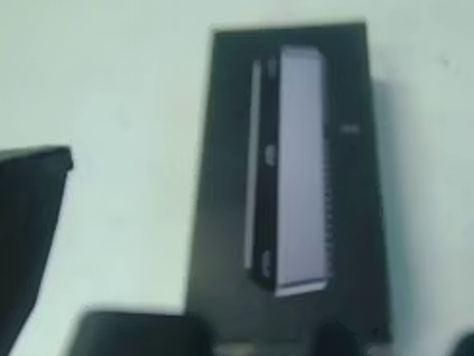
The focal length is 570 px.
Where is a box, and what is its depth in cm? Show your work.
Position in the image: (289, 178)
Endpoints: (197, 198), (379, 187)
Size in pixels = √((379 - 197)² + (198 - 187)²) = 182 px
True size ≈ 5.5 cm
Depth = focal length · true size / size in pixels = 570 · 5.5 / 182 = 17.2 cm
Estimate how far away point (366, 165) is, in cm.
17.1
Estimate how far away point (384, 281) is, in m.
0.153
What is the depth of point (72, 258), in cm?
19.4
